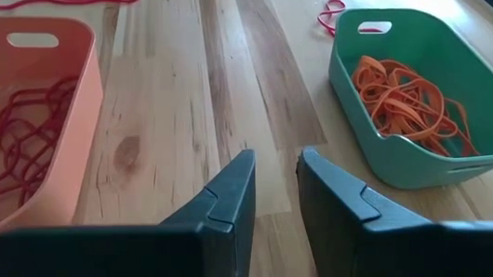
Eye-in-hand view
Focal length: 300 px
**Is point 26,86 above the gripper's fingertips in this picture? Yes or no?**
Yes

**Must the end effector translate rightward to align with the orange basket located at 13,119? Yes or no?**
No

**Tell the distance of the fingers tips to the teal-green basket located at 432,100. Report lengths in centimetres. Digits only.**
19.7

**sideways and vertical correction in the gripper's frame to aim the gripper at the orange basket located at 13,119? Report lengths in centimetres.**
left by 18.5; down by 2.8

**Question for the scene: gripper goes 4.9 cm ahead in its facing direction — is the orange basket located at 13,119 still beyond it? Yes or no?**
Yes

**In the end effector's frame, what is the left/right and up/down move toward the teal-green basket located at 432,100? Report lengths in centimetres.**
right by 13.8; down by 2.4

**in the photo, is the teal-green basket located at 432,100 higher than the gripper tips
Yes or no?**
Yes

